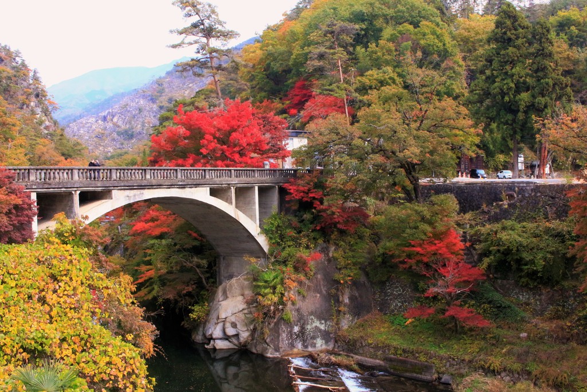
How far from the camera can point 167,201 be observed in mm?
20406

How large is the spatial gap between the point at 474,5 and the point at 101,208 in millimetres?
62722

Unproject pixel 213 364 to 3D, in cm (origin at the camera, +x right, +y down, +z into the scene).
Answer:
(-329, 694, 2062)

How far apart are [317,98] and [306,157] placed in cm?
1241

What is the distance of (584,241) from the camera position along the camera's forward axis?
1555 cm

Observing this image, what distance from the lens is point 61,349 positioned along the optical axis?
1012cm

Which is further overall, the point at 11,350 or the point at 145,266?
the point at 145,266

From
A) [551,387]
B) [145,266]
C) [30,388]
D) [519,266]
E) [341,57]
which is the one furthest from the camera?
[341,57]

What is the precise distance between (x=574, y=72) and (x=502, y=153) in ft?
22.5

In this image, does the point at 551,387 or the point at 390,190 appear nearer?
the point at 551,387

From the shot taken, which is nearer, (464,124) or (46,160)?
(464,124)

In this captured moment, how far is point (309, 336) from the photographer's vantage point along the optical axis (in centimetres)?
2112

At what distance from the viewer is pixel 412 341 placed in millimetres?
19516

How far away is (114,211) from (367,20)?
24695mm

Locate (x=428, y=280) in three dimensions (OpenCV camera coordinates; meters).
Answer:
(5.63, 3.54, 20.89)

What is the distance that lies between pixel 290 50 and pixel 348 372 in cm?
3128

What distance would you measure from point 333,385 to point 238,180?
9209 millimetres

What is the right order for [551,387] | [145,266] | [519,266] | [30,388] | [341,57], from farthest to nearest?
[341,57]
[145,266]
[519,266]
[551,387]
[30,388]

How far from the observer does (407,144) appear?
20875mm

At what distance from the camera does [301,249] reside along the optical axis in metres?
22.7

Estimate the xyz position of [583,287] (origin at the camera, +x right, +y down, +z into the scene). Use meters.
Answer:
(8.88, 2.81, 15.35)

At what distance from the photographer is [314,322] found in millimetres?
21359

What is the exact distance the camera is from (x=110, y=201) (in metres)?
16.3
